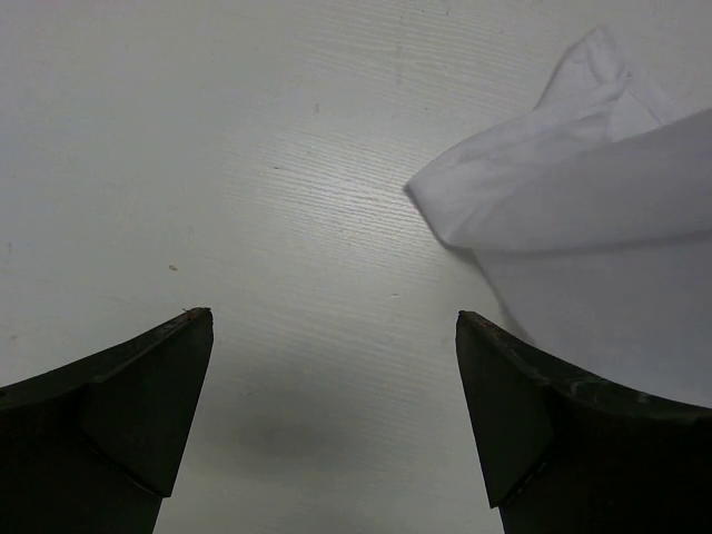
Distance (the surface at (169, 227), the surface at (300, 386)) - 145 mm.
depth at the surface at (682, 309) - 320 mm.
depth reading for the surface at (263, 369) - 307 mm.
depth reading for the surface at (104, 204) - 305 mm.
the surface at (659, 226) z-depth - 320 mm.
